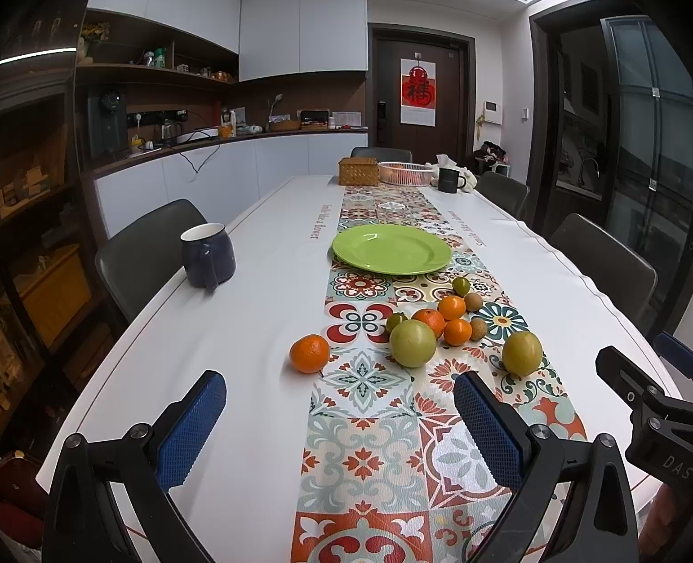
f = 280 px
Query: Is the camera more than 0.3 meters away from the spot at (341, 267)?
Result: yes
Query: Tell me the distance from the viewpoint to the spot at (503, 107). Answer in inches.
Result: 73.3
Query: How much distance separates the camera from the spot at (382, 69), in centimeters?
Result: 198.1
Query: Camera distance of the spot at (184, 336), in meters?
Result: 0.312
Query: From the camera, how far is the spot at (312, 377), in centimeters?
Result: 26.8
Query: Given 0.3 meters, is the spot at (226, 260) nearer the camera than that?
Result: no
